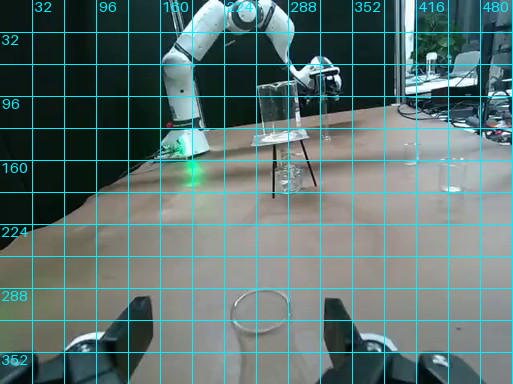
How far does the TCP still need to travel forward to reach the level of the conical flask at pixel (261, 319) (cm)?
20.0 centimeters
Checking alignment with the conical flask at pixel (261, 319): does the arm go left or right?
right
